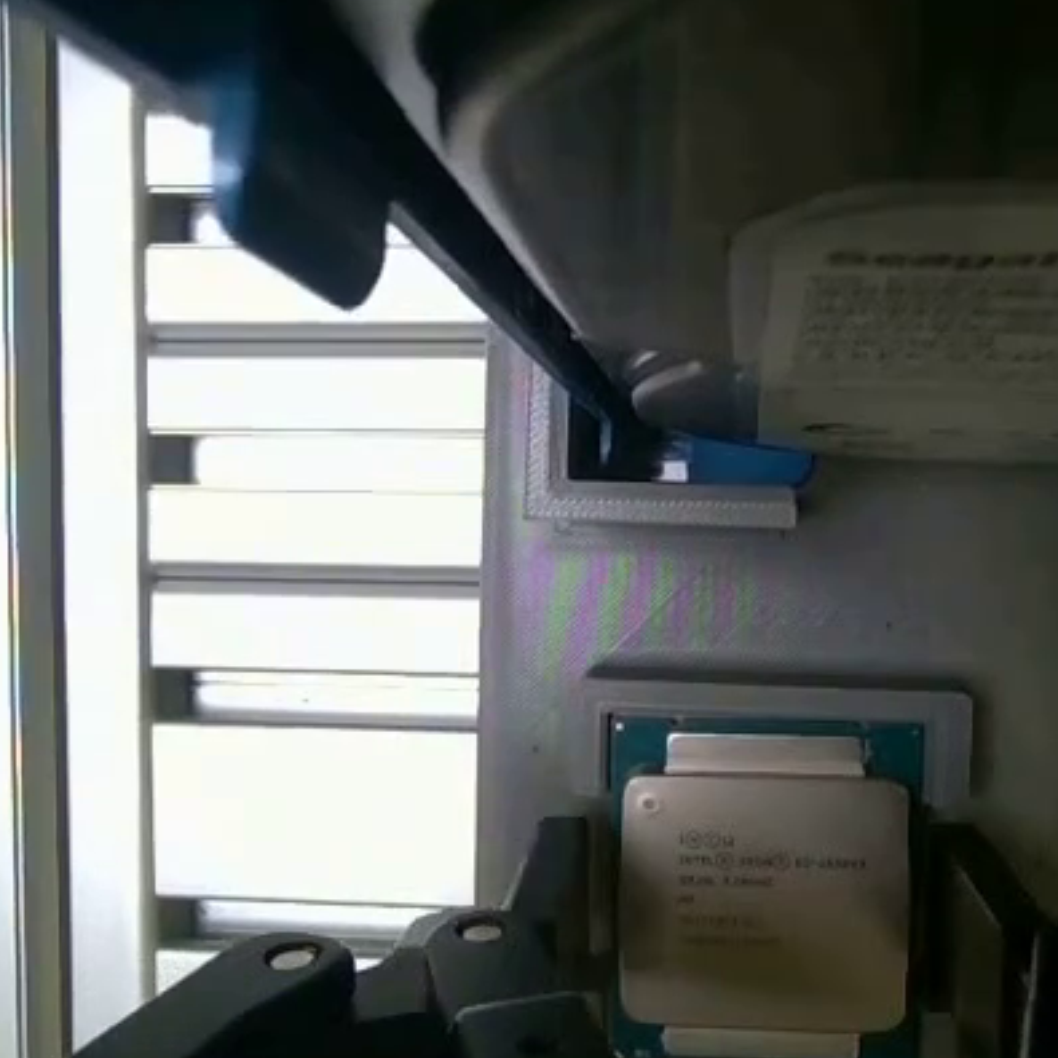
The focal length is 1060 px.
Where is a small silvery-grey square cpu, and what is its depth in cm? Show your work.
Pixel: (764, 887)
Endpoints: (619, 900), (908, 906)
Apparent span = sqrt((908 - 619)^2 + (906 - 900)^2) = 289 px
Real span ≈ 4.1 cm
Distance from the camera = focal length * real span / apparent span = 1060 * 4.1 / 289 = 15.0 cm
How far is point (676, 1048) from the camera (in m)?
0.156
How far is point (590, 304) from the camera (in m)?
0.065
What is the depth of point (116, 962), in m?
0.183
